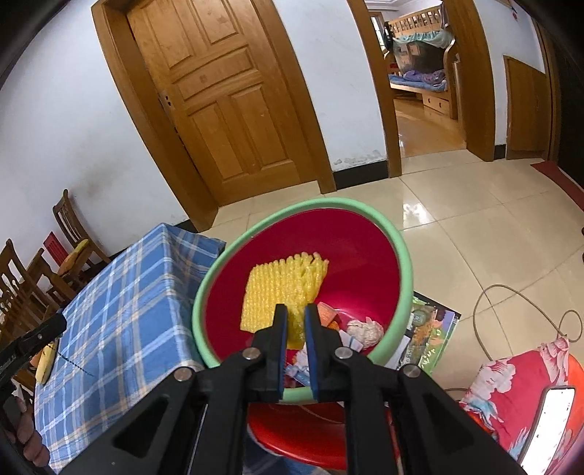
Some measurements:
Input: For my depth test, please say which of pixel (x=257, y=163) and pixel (x=386, y=208) is the farther object.
Output: Pixel (x=257, y=163)
Input: From pixel (x=386, y=208), how far is pixel (x=393, y=277)? A rough figure will do.
Output: 38 in
Input: Depth check: which is nearer the camera, pixel (x=446, y=214) or pixel (x=356, y=195)?
Output: Pixel (x=446, y=214)
